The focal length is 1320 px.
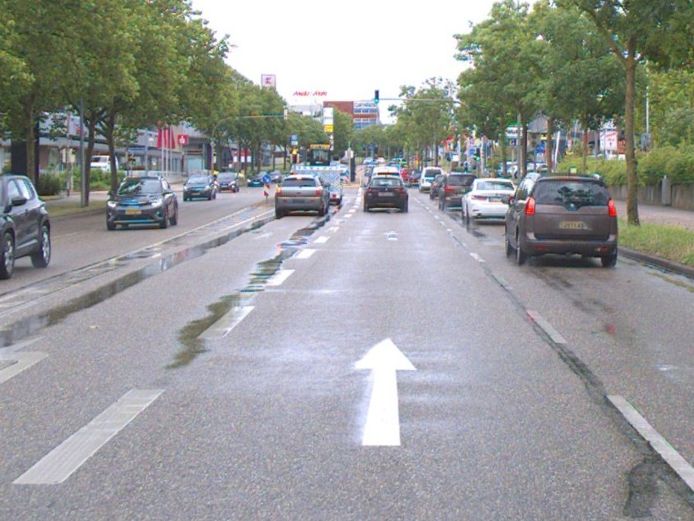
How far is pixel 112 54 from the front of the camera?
145ft

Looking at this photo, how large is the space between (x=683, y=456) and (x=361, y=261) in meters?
16.8

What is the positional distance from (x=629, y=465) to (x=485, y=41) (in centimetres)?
4240

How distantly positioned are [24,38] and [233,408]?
39.2 meters

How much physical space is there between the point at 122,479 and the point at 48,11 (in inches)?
1533

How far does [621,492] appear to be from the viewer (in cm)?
664

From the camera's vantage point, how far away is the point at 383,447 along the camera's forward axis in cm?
757

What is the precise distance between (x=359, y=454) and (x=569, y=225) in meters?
15.9

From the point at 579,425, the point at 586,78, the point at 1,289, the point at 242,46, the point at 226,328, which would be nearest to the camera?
the point at 579,425

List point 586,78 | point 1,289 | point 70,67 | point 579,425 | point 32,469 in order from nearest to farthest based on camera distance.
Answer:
point 32,469 < point 579,425 < point 1,289 < point 586,78 < point 70,67

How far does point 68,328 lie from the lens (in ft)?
43.9

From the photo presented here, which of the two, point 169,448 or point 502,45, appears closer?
point 169,448

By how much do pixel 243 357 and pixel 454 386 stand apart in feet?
7.34

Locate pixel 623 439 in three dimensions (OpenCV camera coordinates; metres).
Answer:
(1.65, 1.02, 7.86)

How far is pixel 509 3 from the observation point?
55491 mm

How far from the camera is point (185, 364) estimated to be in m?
11.0

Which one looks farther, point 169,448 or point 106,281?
point 106,281

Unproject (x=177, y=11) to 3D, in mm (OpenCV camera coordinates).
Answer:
(-8244, -11585, 64369)

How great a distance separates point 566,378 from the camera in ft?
33.8

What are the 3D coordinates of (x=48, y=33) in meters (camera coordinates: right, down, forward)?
(-9.39, -6.83, 41.73)

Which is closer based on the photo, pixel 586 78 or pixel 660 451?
pixel 660 451

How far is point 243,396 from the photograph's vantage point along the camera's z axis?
30.7 ft

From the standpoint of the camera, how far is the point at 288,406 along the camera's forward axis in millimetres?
8965
